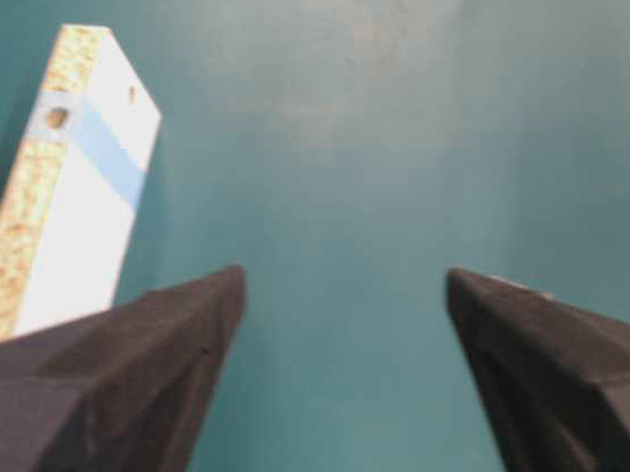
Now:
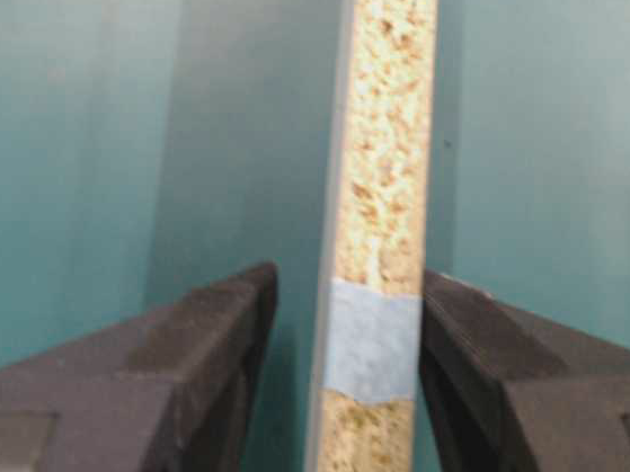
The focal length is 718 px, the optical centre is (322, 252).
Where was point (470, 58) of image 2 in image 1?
out of view
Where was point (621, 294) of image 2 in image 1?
out of view
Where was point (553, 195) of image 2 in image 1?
out of view
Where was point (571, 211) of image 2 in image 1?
out of view
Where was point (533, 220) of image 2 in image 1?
out of view
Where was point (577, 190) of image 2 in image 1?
out of view
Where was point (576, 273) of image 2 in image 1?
out of view
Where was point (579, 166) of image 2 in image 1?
out of view
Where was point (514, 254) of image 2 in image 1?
out of view
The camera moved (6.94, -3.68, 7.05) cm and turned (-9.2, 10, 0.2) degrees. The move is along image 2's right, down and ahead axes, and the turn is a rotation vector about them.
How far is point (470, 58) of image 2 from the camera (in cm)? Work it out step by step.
Same point in image 1: out of view, so can't triangulate
Depth ≈ 16.7 cm
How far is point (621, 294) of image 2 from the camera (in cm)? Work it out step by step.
Same point in image 1: out of view, so can't triangulate
Depth ≈ 15.9 cm
